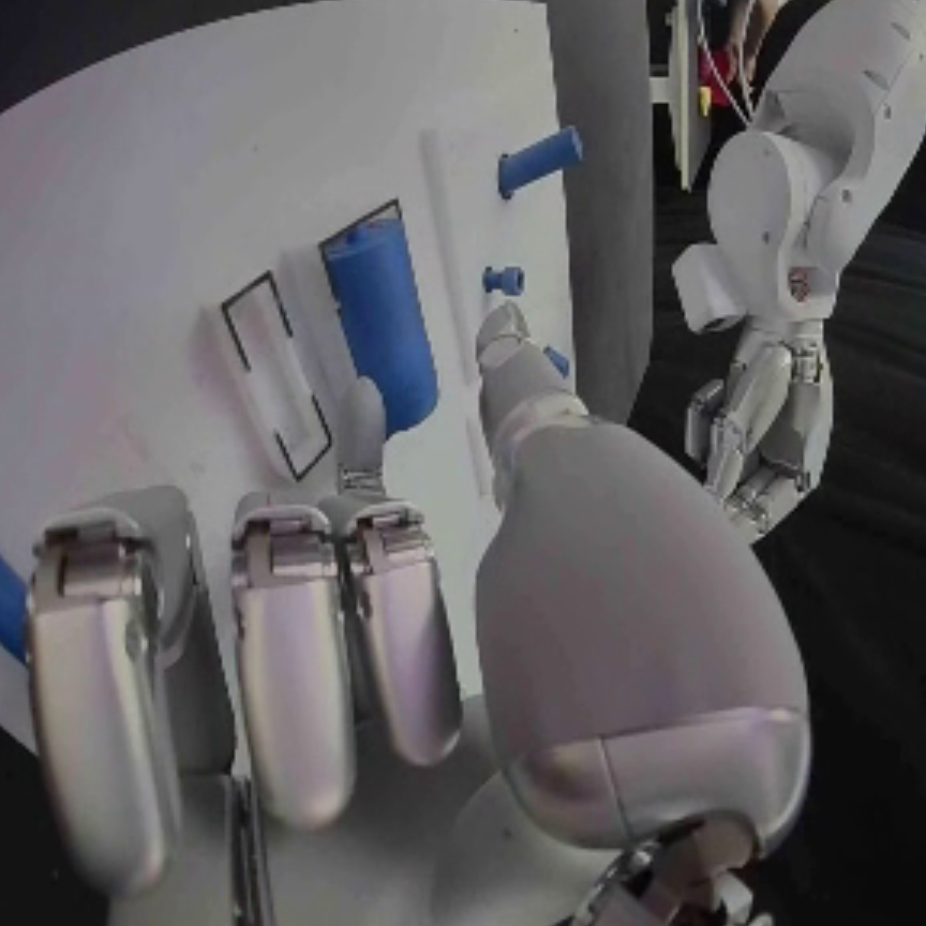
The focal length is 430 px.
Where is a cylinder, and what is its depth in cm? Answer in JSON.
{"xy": [387, 313], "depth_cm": 13.8}
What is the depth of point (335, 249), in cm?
12.8
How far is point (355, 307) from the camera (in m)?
0.13
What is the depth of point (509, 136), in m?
0.23
